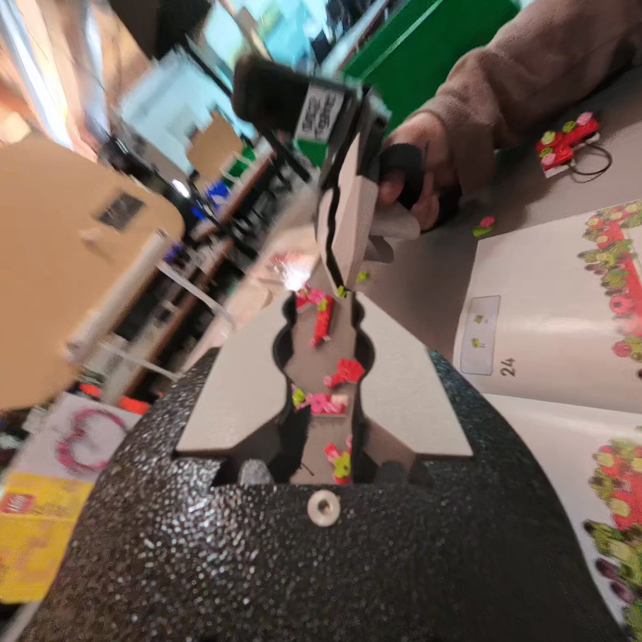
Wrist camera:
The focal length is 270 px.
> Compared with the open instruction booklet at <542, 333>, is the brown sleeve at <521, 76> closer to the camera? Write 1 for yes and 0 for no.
0
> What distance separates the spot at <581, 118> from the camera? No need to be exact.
7 in
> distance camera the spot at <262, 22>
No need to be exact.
181 in
